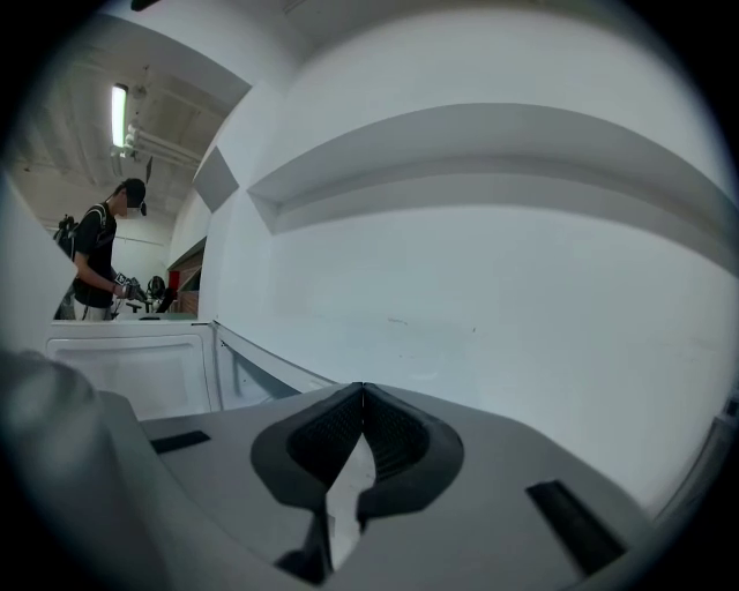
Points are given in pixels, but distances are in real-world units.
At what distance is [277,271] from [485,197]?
720 millimetres

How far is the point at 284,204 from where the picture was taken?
664mm

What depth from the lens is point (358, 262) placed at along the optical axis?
1.570ft

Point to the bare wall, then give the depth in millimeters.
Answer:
[381,329], 433 millimeters

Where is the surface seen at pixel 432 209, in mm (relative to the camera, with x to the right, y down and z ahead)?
(159, -215, 397)

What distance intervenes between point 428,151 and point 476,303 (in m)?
0.403

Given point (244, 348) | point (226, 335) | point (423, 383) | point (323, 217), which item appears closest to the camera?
point (244, 348)

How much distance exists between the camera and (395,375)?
0.406 meters

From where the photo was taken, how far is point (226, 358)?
0.291 m

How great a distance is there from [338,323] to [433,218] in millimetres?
377

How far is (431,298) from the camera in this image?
38.6 cm

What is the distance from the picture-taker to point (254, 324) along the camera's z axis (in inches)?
25.29

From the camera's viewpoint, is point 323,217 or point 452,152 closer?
point 452,152

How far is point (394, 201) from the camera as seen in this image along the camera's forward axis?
1.455 feet

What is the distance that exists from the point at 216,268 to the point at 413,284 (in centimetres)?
72.1

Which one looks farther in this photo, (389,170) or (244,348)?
(389,170)

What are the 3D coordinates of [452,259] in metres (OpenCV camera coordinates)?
(0.190, -0.083, 0.372)

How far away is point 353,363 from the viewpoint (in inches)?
18.02
